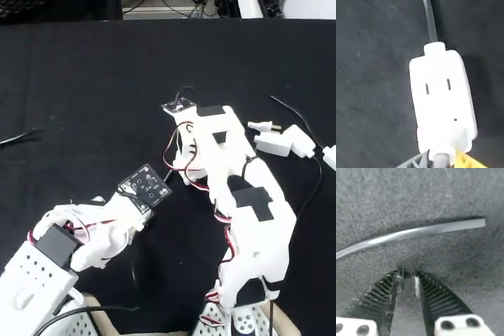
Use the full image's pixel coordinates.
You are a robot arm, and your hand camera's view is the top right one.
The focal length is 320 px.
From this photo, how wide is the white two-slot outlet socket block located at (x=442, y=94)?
2.9 centimetres
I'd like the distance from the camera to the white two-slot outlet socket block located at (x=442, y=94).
16.1 centimetres
